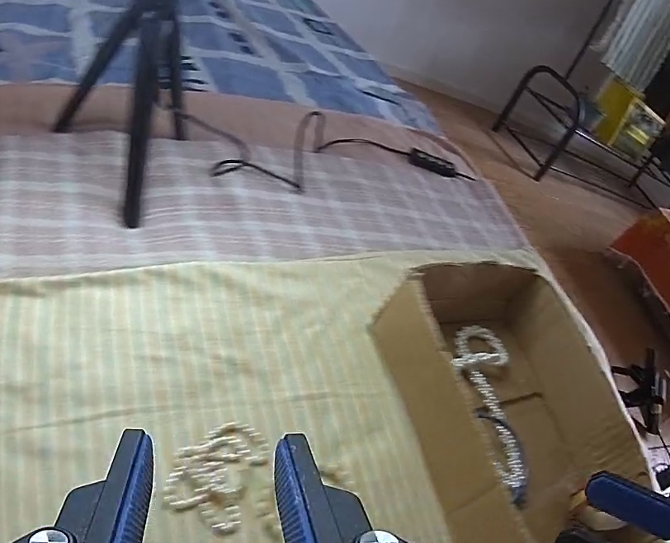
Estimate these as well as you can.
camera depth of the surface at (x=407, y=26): 1.767 metres.
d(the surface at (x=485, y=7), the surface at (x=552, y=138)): 0.819 metres.
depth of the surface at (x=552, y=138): 2.353 metres.
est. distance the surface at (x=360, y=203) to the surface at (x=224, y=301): 0.214 metres.
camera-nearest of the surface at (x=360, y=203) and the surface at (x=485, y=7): The surface at (x=360, y=203).
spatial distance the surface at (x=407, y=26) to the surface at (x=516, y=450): 1.774 metres.
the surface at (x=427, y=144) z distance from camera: 0.681 metres.
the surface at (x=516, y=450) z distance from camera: 0.345 metres.
